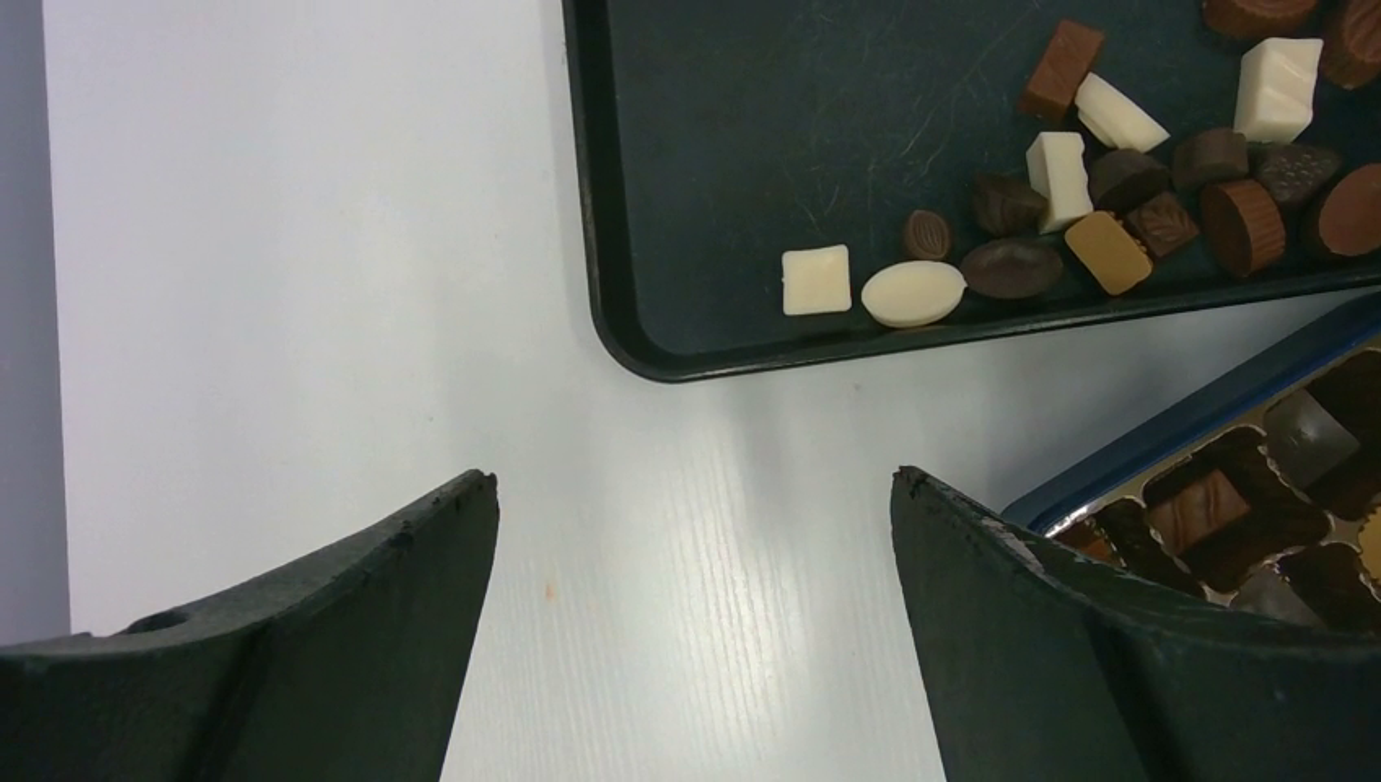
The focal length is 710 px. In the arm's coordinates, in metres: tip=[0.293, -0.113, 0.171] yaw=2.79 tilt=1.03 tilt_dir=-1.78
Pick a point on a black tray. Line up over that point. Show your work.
Black tray: at (789, 121)
Going straight down, the gripper lands at: (782, 484)
Error right in the picture ≈ 0.006 m
Error up in the picture ≈ 0.163 m
Picture right, in the arm's axes = (cos(yaw), sin(yaw)) = (cos(2.79), sin(2.79)) = (-0.939, 0.344)
Picture up, in the arm's axes = (-sin(yaw), cos(yaw)) = (-0.344, -0.939)
Move = error right * picture right + error up * picture up = 0.006 * (-0.939, 0.344) + 0.163 * (-0.344, -0.939) = (-0.062, -0.151) m
Target = tip + move = (0.293, -0.113) + (-0.062, -0.151) = (0.231, -0.264) m
Distance to move = sqrt((-0.062)^2 + (-0.151)^2) = 0.163 m
Lined up already (within 0.02 m)? 0.163 >= 0.02, so no
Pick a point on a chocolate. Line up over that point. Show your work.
Chocolate: at (1013, 267)
Going straight down, the gripper lands at: (782, 484)
Error right in the picture ≈ 0.094 m
Error up in the picture ≈ 0.083 m
Picture right, in the arm's axes = (cos(yaw), sin(yaw)) = (cos(2.79), sin(2.79)) = (-0.939, 0.344)
Picture up, in the arm's axes = (-sin(yaw), cos(yaw)) = (-0.344, -0.939)
Move = error right * picture right + error up * picture up = 0.094 * (-0.939, 0.344) + 0.083 * (-0.344, -0.939) = (-0.117, -0.046) m
Target = tip + move = (0.293, -0.113) + (-0.117, -0.046) = (0.176, -0.159) m
Distance to move = sqrt((-0.117)^2 + (-0.046)^2) = 0.126 m
Lined up already (within 0.02 m)? 0.126 >= 0.02, so no
